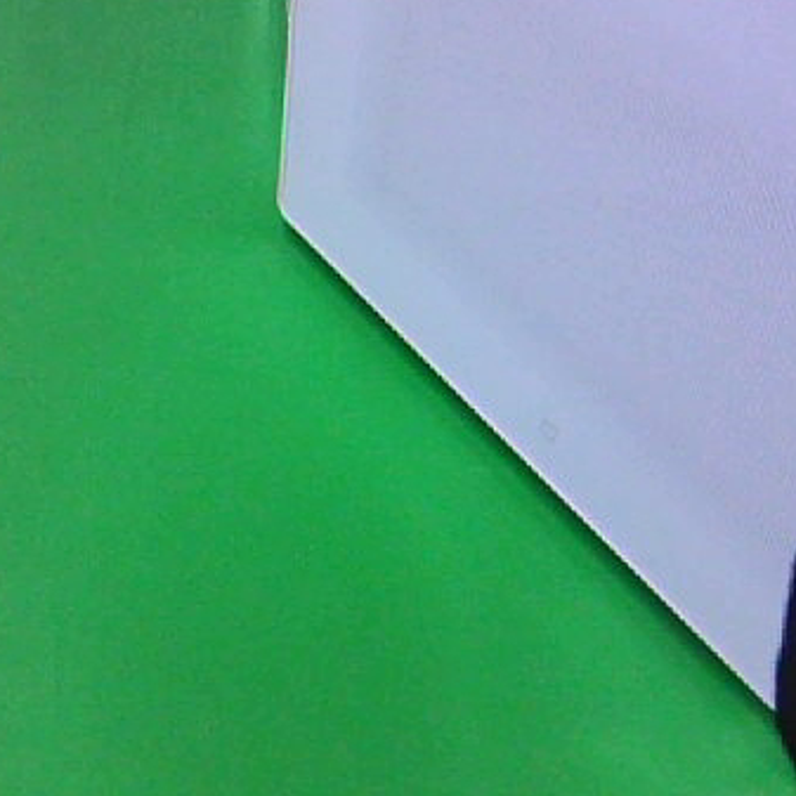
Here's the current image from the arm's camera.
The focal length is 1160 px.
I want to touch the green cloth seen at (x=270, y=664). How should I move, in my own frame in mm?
22 mm left, then 188 mm down, then 247 mm forward
